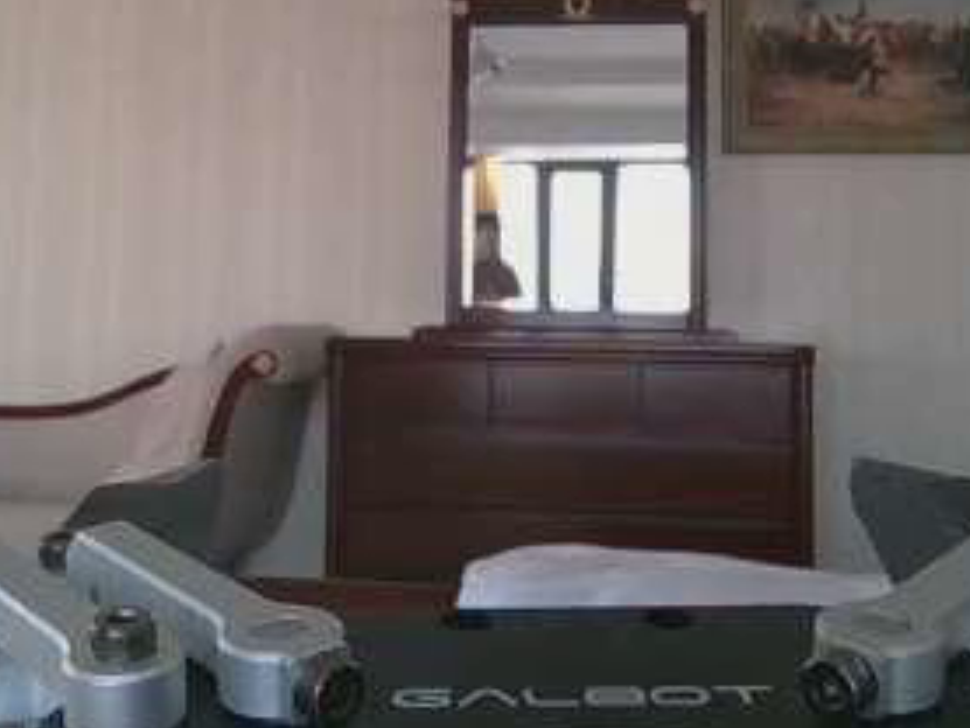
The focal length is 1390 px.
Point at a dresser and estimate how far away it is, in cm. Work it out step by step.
Location: (485, 442)
Endpoints: (330, 455), (810, 455)
Apparent size = 810 - 330 = 480 px
Real size ≈ 111.8 cm
Depth = focal length * real size / apparent size = 1390 * 111.8 / 480 = 323.8 cm
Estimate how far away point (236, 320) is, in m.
3.799
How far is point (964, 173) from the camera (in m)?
3.622
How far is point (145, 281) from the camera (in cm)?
385.0
